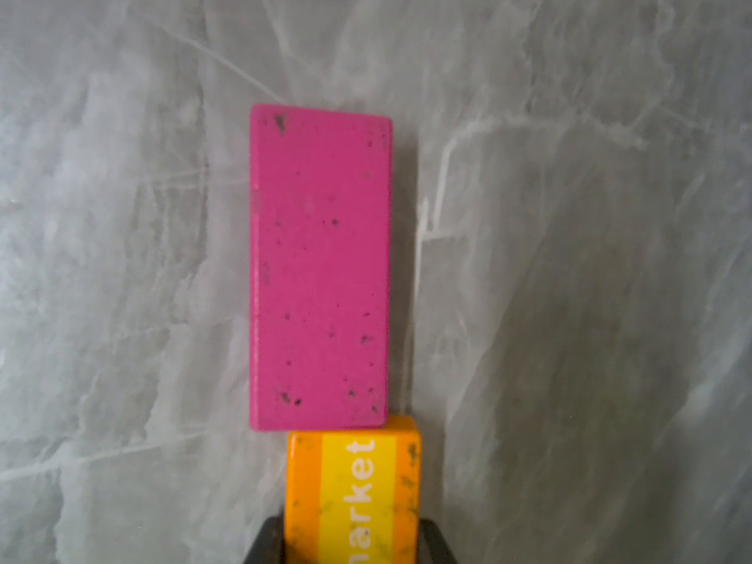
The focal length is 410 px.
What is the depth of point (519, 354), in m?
0.11
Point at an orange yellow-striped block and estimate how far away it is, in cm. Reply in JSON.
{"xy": [352, 471], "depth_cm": 8.3}
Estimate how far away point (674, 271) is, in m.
0.12
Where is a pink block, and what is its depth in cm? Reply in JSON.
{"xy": [320, 155], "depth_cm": 7.8}
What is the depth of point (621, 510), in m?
0.12
